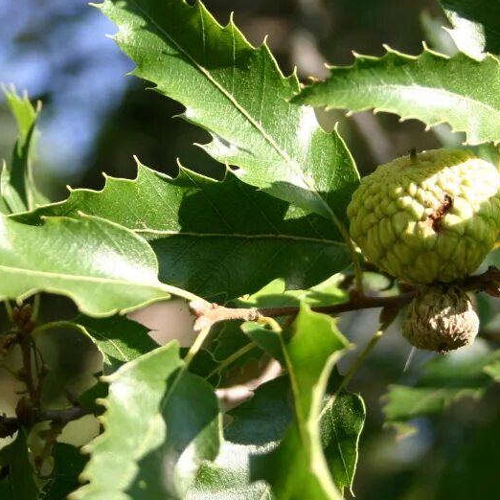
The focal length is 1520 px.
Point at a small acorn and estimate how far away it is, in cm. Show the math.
Position in the image: (440, 320)
Opposite edges: (402, 327), (477, 312)
Apparent size = √((477 - 402)² + (327 - 312)²) = 76 px
Actual size ≈ 1.1 cm
Depth = focal length · actual size / apparent size = 1520 · 1.1 / 76 = 22.0 cm
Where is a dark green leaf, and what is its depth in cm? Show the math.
Position in the image: (214, 232)
Opposite edges: (20, 216), (350, 262)
Apparent size = √((350 - 20)² + (262 - 216)²) = 333 px
Actual size ≈ 5.2 cm
Depth = focal length · actual size / apparent size = 1520 · 5.2 / 333 = 23.7 cm
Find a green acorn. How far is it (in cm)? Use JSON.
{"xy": [428, 215], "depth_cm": 22.2}
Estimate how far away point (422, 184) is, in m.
0.225
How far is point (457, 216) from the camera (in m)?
0.223
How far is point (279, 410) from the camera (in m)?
0.233
